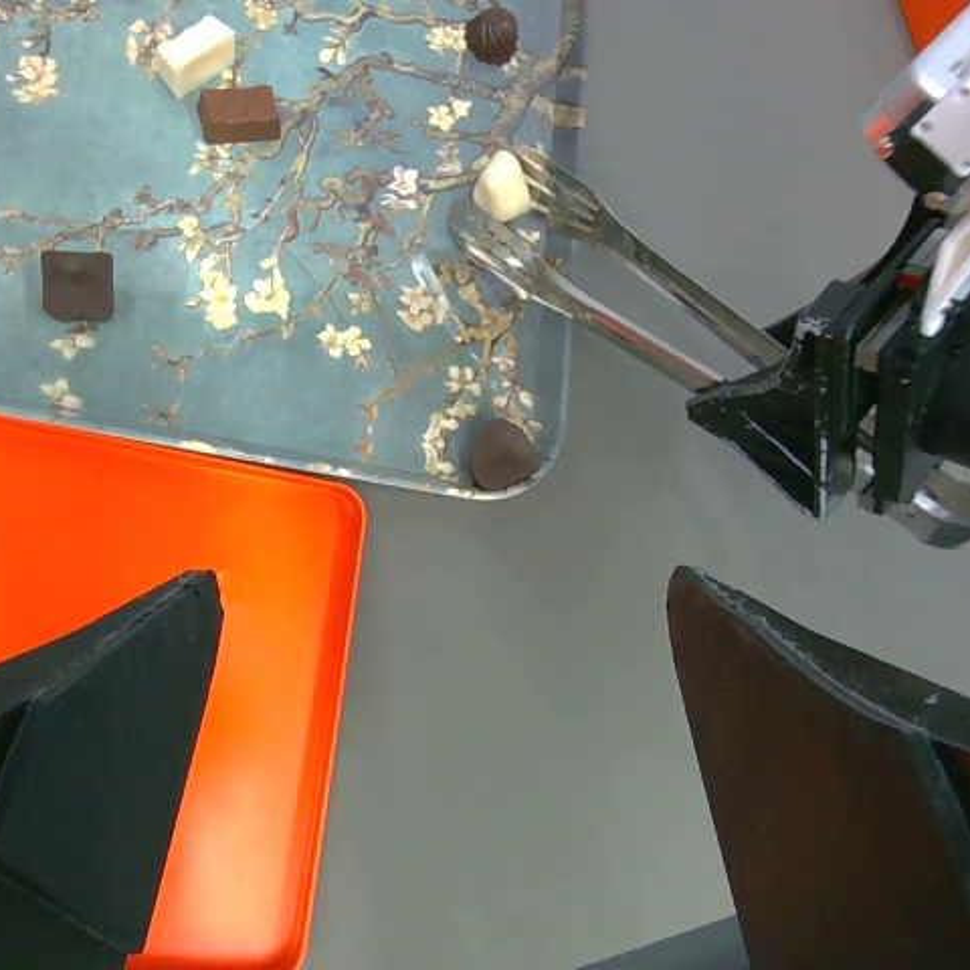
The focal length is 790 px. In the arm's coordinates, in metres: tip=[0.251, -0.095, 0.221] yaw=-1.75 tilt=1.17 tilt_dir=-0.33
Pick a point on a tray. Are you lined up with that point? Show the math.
Tray: pixel (302, 324)
Spot straight below the gripper: (287, 654)
Gap right in the image: about -0.003 m
Gap up in the image: about 0.149 m
Image right, in the arm's axes = (cos(yaw), sin(yaw)) = (cos(-1.75), sin(-1.75)) = (-0.178, -0.984)
Image up, in the arm's axes = (-sin(yaw), cos(yaw)) = (0.984, -0.178)
Move = gap right * image right + gap up * image up = -0.003 * (-0.178, -0.984) + 0.149 * (0.984, -0.178) = (0.147, -0.024) m
New position = tip + move = (0.251, -0.095) + (0.147, -0.024) = (0.398, -0.119) m
Distance to move = sqrt(0.147^2 + (-0.024)^2) = 0.149 m
Lined up (within 0.02 m)? 0.149 >= 0.02, so no
